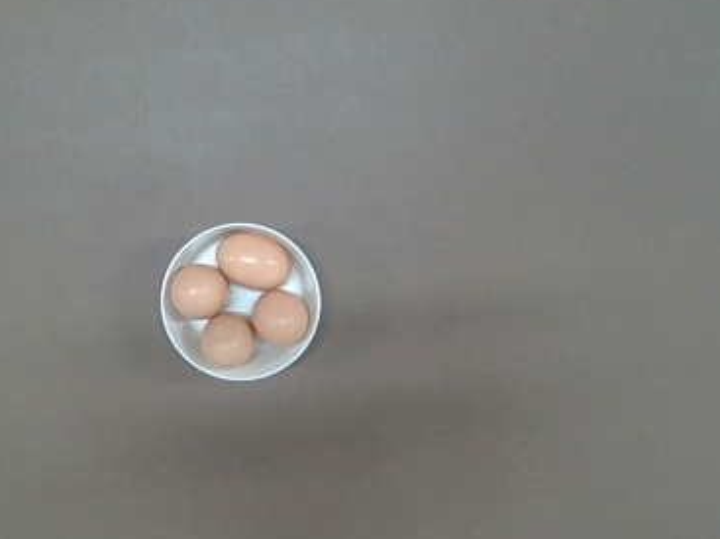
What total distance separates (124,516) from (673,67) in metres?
0.573

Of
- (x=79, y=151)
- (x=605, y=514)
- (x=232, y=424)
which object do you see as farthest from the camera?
(x=605, y=514)

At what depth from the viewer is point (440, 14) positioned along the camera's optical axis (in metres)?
0.599

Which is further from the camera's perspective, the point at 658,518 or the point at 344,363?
the point at 658,518

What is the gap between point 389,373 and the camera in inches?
24.73

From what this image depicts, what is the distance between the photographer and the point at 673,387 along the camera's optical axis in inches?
25.89

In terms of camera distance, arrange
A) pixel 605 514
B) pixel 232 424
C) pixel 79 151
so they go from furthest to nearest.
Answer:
pixel 605 514 → pixel 232 424 → pixel 79 151

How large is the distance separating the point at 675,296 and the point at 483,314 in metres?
0.159

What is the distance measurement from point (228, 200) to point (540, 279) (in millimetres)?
259

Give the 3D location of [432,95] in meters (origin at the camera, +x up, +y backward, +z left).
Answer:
(0.134, -0.606, -0.054)

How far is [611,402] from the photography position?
2.142 feet

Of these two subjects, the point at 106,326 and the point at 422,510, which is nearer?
the point at 106,326

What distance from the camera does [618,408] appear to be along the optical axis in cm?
65.4

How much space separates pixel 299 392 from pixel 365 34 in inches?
11.32

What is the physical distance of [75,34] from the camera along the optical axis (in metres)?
0.569

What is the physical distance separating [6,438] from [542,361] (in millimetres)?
449

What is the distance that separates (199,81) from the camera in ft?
1.915

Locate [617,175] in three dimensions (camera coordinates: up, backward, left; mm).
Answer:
(73, -630, -201)

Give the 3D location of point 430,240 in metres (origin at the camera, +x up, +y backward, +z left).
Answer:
(0.023, -0.619, -0.055)

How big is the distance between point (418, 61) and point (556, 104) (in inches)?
4.44

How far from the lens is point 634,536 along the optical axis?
2.197 ft

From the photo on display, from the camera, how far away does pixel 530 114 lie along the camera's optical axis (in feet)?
2.023
